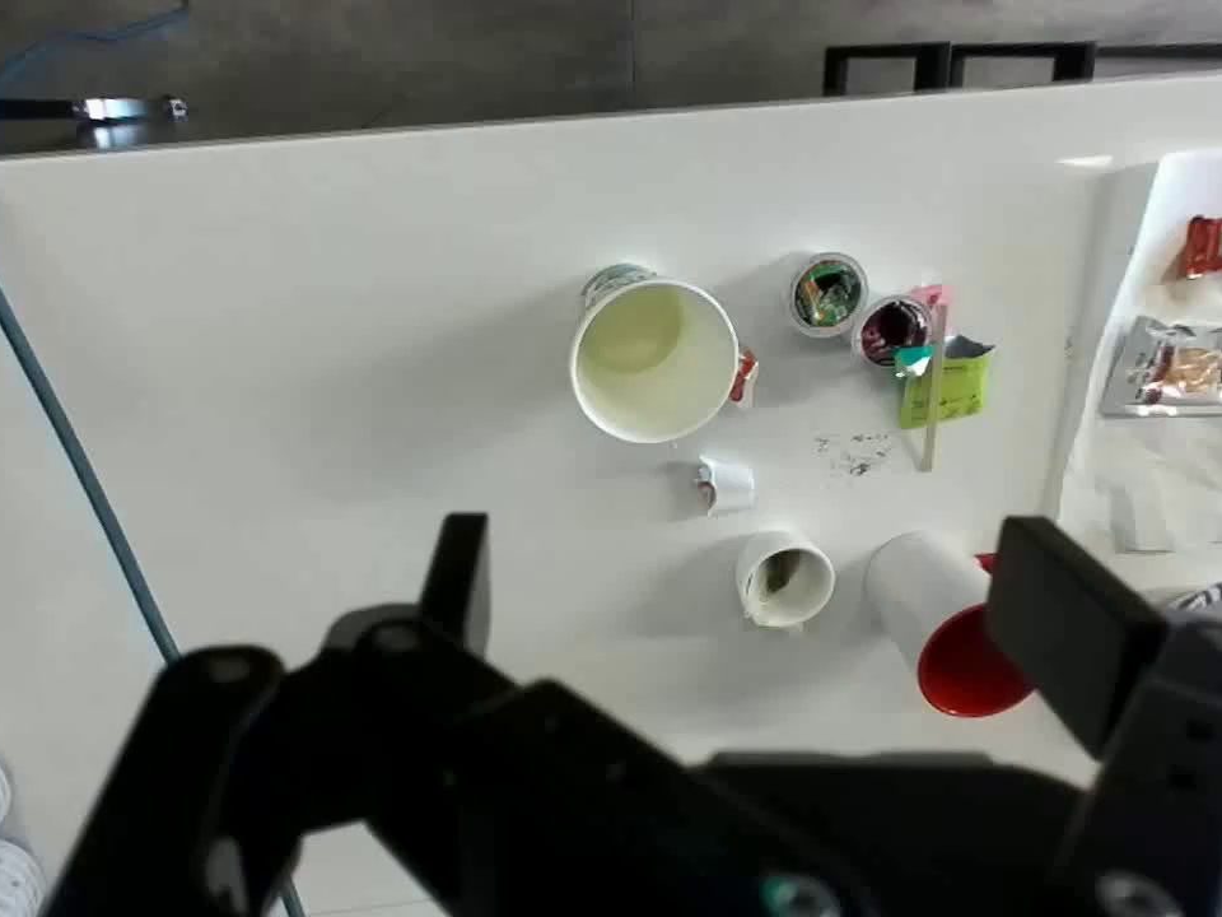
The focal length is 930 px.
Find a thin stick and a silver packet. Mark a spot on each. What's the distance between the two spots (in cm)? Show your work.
Thin stick: at (942, 310), depth ≈ 58.3 cm
Silver packet: at (1180, 361), depth ≈ 62.5 cm
Offset across the image ≈ 17.8 cm
Depth offset = 62.5 − 58.3 = 4.2 cm
Distance = √(offset across the image² + depth offset²) = √(17.8² + 4.2²) = 18.3 cm
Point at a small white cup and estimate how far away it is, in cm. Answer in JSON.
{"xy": [653, 361], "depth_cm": 57.2}
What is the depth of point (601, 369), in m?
0.571
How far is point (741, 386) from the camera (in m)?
0.577
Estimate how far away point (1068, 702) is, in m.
0.136
